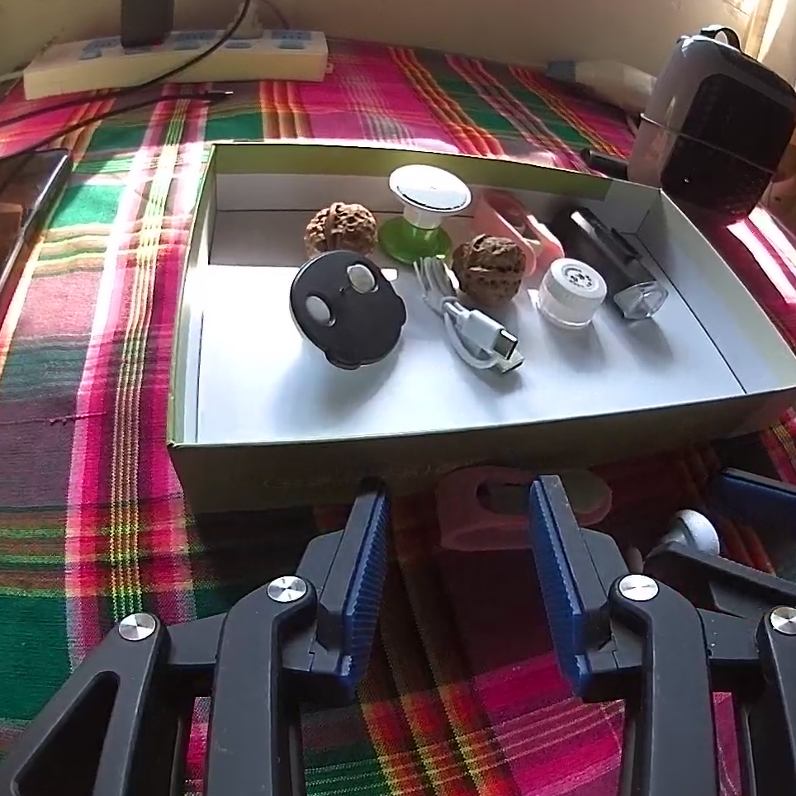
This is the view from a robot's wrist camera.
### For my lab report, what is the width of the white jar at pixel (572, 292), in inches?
roughly 1.1in

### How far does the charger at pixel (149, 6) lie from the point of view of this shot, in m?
roughly 0.258m

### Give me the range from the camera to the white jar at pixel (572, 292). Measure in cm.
roughly 20.3cm

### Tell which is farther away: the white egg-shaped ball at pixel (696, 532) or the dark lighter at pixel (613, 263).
the dark lighter

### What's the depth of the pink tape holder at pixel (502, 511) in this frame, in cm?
roughly 13.1cm

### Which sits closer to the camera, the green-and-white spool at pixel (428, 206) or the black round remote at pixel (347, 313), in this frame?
the black round remote

